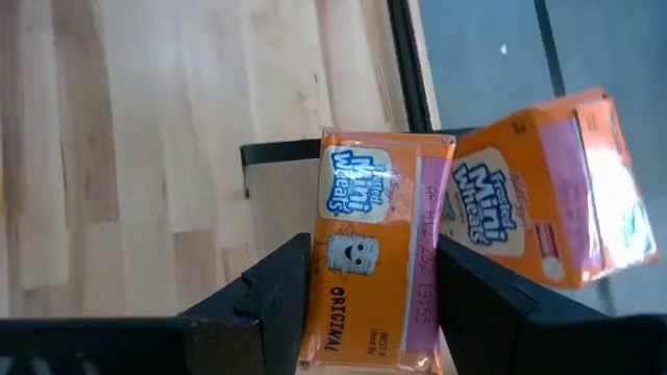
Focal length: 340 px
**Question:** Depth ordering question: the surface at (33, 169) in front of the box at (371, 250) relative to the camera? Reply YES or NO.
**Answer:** NO

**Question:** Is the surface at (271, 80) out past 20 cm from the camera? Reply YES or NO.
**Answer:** YES

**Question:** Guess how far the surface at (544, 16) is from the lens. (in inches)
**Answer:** 67 in

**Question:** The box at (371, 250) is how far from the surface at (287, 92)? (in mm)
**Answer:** 321 mm

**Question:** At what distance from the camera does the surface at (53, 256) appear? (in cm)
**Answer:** 30 cm

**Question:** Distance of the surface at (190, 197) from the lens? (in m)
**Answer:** 0.34 m

